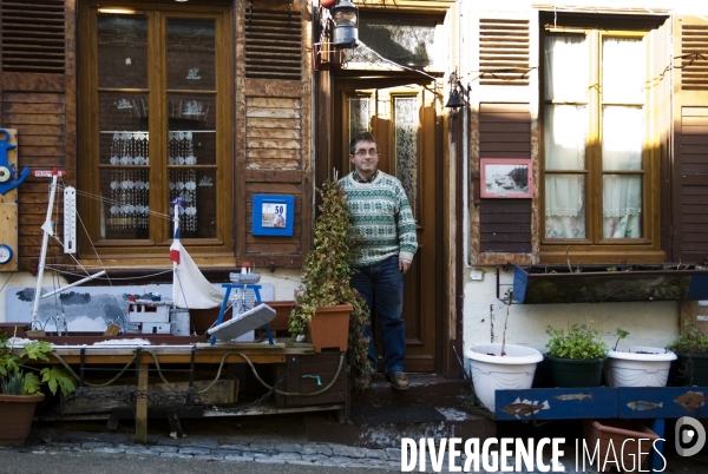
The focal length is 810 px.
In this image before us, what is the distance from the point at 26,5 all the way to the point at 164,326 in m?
2.57

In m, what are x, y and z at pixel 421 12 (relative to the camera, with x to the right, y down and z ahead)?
(0.55, -1.84, 6.60)

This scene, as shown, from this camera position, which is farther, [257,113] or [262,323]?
[257,113]

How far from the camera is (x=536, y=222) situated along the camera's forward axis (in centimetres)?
655

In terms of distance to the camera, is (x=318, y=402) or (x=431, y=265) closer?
(x=318, y=402)

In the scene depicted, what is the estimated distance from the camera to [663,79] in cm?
681

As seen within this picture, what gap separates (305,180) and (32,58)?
7.18 feet

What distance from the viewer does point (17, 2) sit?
5926 millimetres

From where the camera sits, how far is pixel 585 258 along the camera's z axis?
6719 mm

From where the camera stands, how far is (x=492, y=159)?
6.46 meters

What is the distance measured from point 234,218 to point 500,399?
2.41 m

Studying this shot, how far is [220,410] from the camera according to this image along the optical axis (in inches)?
217

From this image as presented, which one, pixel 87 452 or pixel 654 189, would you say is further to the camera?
pixel 654 189

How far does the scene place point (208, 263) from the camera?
6.22m

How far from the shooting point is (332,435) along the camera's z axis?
5668mm

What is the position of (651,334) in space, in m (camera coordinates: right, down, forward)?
(2.46, 0.80, 6.68)

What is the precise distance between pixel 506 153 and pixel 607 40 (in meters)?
1.47

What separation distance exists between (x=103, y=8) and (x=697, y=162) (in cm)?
495

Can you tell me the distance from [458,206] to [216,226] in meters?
1.93

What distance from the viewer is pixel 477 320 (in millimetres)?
6477

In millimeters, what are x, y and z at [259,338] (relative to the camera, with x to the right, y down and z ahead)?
(-673, 723, 5727)
